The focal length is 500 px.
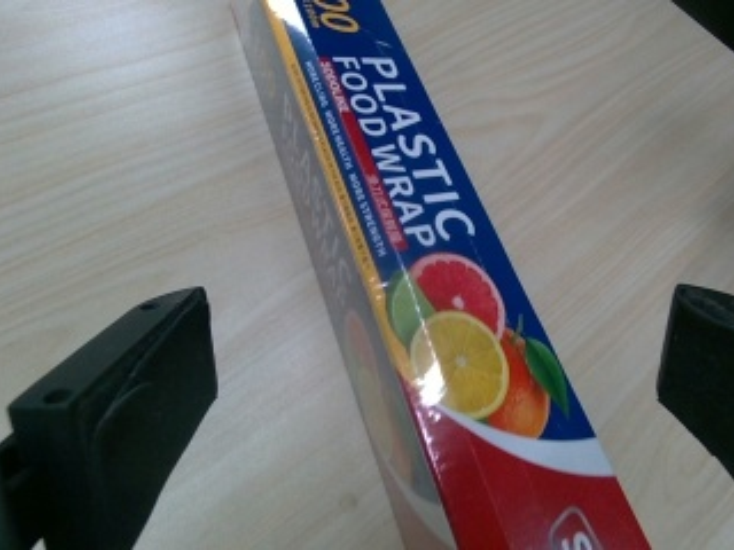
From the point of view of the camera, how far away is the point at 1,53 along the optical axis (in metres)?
0.227

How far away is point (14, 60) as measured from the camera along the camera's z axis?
22.7 centimetres

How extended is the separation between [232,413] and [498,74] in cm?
22.9

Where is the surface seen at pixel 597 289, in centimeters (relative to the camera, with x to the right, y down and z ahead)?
(10.7, 0.7, 22.6)

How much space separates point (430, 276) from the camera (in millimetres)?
149

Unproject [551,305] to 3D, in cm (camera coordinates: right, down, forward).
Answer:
(8.2, 1.4, 21.8)

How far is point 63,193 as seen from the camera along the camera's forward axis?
0.202m

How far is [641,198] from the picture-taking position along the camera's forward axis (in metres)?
0.257

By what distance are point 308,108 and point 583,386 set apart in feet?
0.507

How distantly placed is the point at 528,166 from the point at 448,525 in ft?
0.616

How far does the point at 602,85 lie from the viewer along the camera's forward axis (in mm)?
293

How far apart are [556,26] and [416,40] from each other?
100mm

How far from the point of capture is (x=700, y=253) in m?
0.248

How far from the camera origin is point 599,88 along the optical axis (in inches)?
11.50

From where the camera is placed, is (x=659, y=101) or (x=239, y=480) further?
(x=659, y=101)

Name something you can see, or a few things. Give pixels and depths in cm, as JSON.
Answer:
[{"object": "wrap box", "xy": [441, 285], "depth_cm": 14.9}]

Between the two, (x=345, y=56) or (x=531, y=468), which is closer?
(x=531, y=468)

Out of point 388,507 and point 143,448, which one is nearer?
point 143,448
